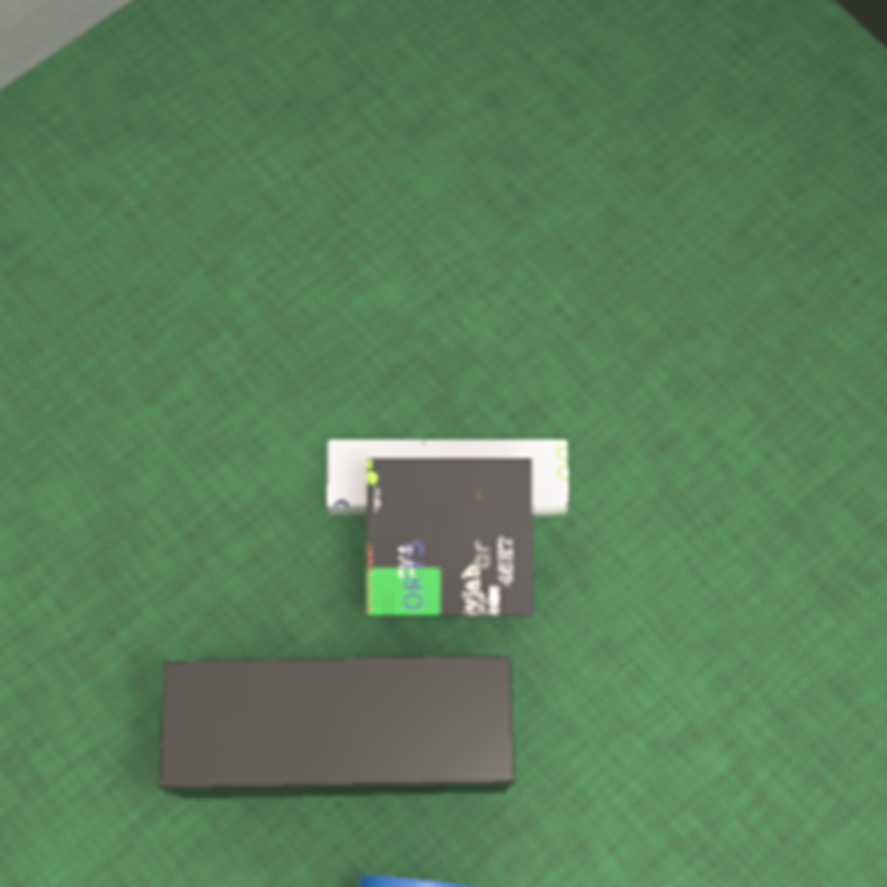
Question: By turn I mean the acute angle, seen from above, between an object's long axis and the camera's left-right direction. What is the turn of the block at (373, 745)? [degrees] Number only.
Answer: 1

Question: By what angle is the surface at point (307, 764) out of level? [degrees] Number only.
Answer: 0

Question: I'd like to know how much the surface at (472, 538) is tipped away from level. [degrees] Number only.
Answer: 16

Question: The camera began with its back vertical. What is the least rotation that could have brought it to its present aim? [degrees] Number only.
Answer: 70

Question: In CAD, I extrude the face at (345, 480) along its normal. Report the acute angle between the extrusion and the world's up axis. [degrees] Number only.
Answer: 0

